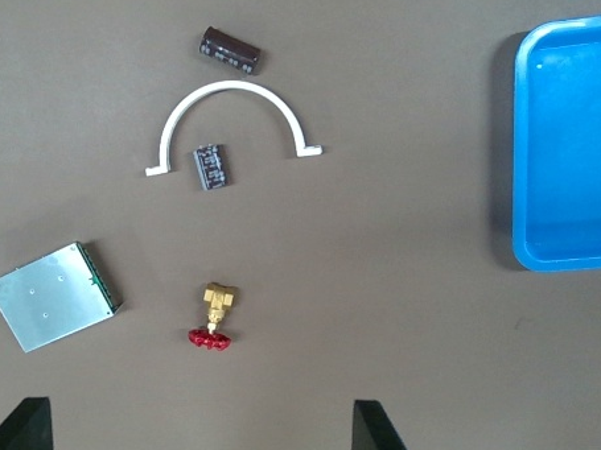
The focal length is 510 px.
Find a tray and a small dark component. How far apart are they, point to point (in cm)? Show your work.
Tray: pixel (583, 70), depth: about 54.2 cm
Small dark component: pixel (219, 46), depth: about 53.7 cm
Difference across the image: about 38.8 cm
Depth difference = 54.2 - 53.7 = 0.5 cm
Distance = sqrt(difference across the image^2 + depth difference^2) = sqrt(38.8^2 + 0.5^2) = 38.8 cm
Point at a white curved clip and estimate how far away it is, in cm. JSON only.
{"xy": [304, 149], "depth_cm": 56.1}
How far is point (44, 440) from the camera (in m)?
0.15
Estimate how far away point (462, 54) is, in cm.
54.9
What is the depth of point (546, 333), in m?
0.61
